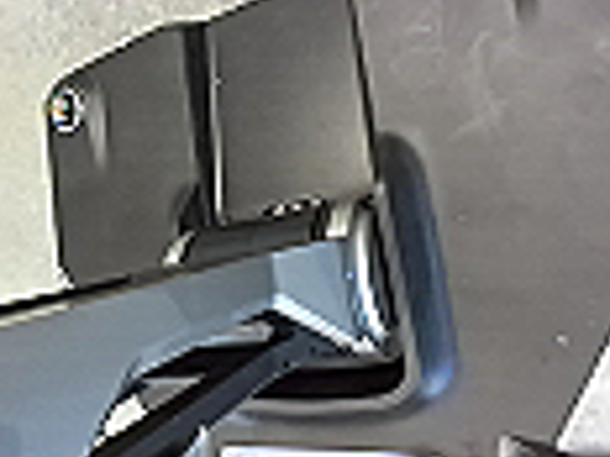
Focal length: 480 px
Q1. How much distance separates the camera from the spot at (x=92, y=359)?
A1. 153 mm.

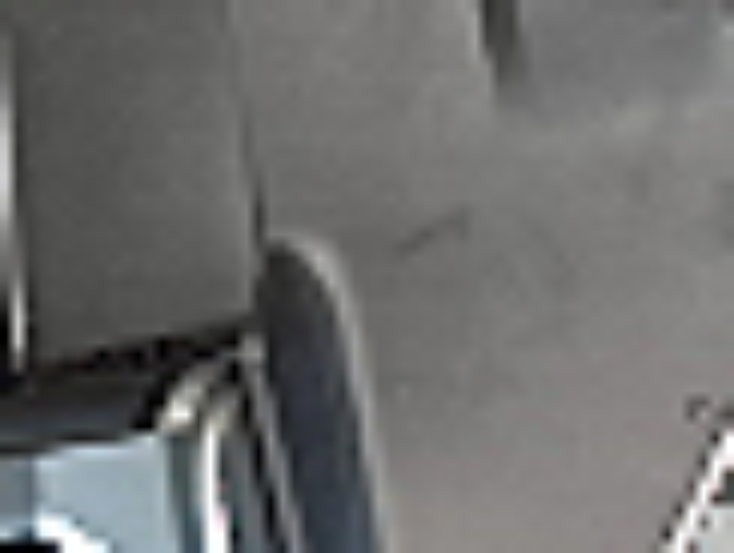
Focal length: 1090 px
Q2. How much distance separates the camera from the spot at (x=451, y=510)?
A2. 514 mm.

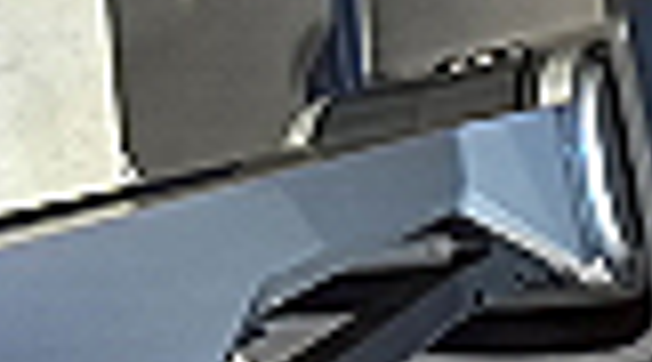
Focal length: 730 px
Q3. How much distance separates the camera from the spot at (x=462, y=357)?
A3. 424 mm.

